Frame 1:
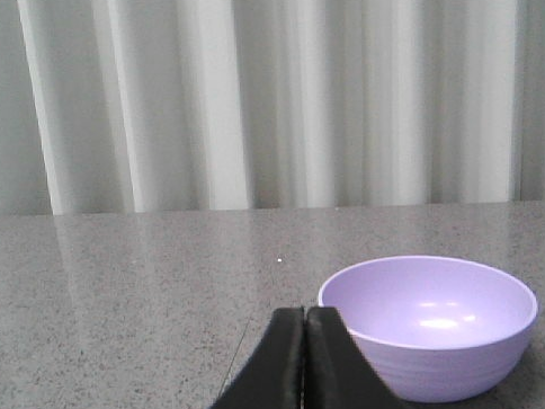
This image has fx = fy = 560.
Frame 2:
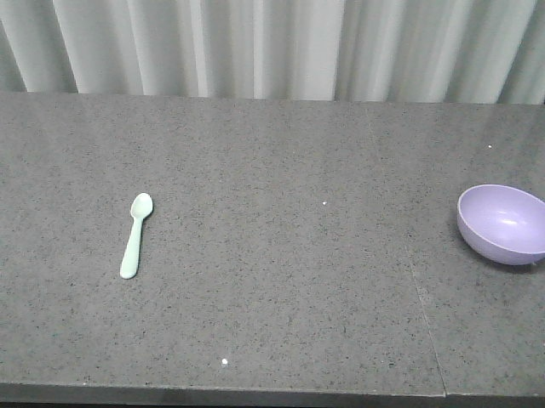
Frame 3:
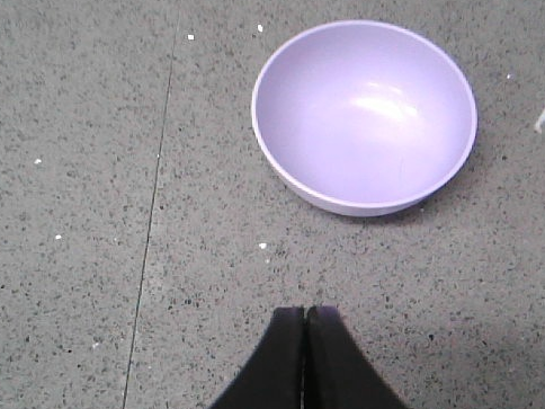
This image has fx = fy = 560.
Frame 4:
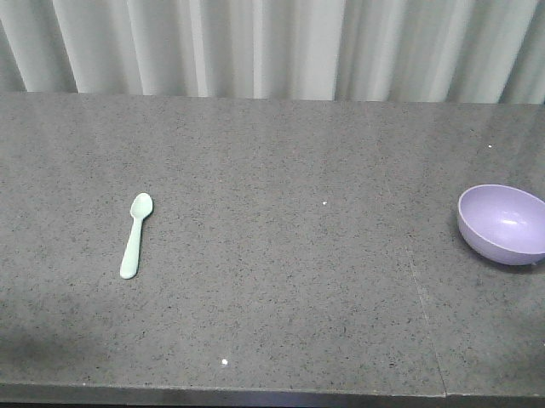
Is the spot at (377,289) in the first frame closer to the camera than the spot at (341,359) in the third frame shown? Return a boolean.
false
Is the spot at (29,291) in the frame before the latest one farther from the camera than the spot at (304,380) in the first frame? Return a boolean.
true
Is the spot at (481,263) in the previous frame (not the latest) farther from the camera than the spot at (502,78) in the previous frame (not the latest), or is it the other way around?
the spot at (502,78) in the previous frame (not the latest)
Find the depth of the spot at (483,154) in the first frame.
74.6 cm
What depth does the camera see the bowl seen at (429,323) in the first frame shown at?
38.7 cm
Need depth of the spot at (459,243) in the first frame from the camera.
59.4 cm
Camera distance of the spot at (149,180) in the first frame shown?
81.5 cm
